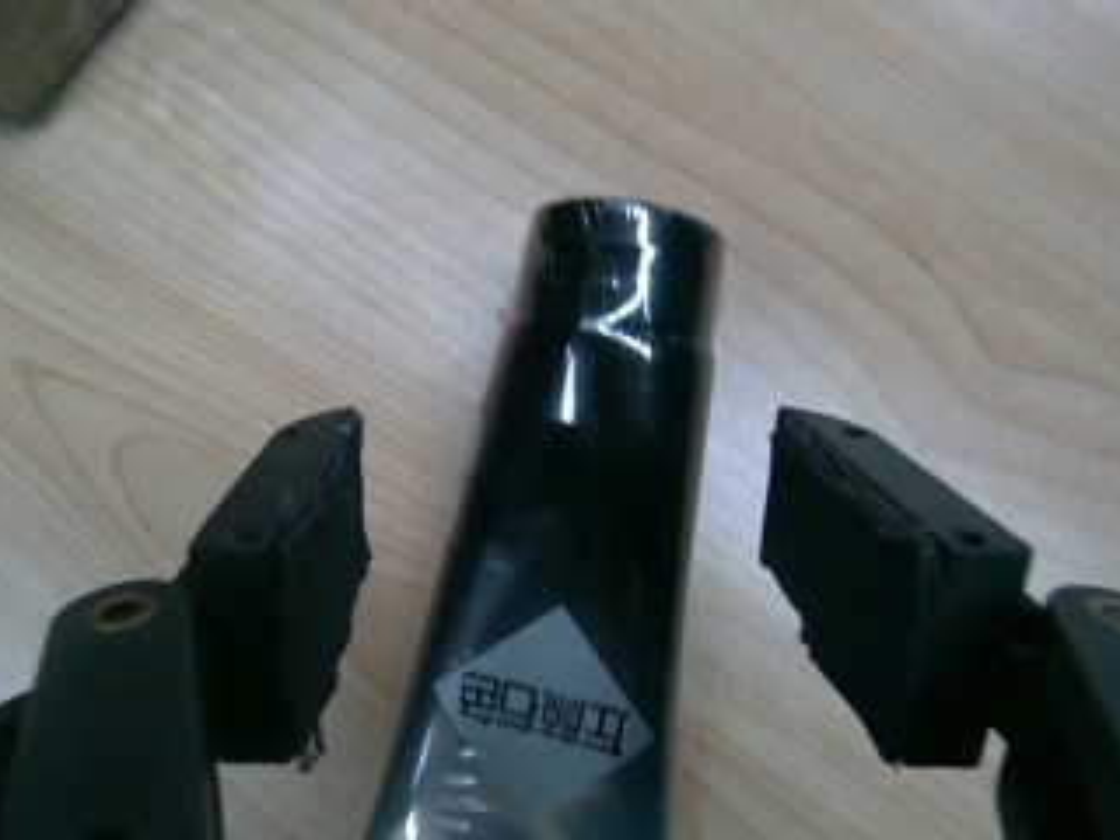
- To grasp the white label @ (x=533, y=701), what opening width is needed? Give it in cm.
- Best guess: 2.4 cm.
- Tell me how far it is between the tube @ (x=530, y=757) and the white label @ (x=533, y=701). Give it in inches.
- The distance is about 0.3 in.
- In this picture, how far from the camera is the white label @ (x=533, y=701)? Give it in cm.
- Approximately 11.9 cm.
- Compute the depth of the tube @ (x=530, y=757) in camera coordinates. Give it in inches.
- Estimated at 4.7 in.
